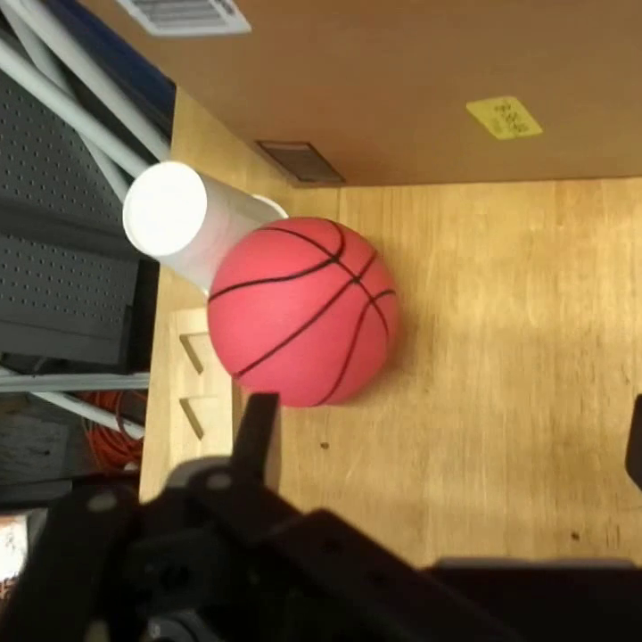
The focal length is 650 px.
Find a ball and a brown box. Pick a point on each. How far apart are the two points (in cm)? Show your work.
Ball: pixel (301, 295), depth ≈ 33.4 cm
Brown box: pixel (353, 77), depth ≈ 29.6 cm
Offset across the image ≈ 10.1 cm
Depth offset = 33.4 − 29.6 = 3.8 cm
Total distance = √(offset across the image² + depth offset²) = √(10.1² + 3.8²) = 10.8 cm
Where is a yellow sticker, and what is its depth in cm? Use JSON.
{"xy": [499, 112], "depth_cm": 32.1}
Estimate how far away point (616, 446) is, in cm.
38.5
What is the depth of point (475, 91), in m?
0.301
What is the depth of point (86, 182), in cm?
112.7
